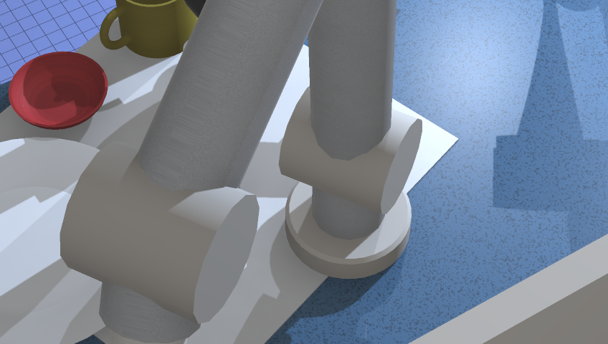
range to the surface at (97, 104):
5.0 feet
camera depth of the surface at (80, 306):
4.6 feet
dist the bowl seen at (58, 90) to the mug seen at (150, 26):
0.4 feet
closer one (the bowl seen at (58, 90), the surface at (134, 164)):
the surface at (134, 164)
